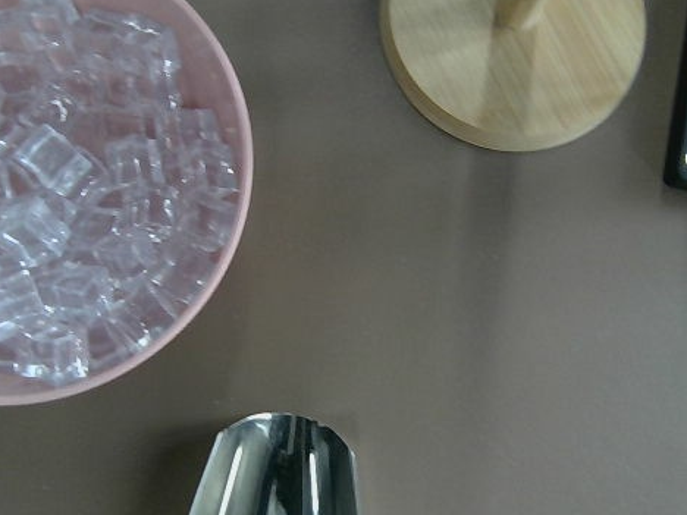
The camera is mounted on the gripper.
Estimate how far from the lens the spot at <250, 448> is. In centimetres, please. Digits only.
35.4
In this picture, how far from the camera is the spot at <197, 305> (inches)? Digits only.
11.3
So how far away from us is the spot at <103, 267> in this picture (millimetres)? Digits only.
341
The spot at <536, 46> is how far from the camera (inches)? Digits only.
15.8
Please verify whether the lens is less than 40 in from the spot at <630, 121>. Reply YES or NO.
YES.
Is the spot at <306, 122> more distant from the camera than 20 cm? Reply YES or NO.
YES.
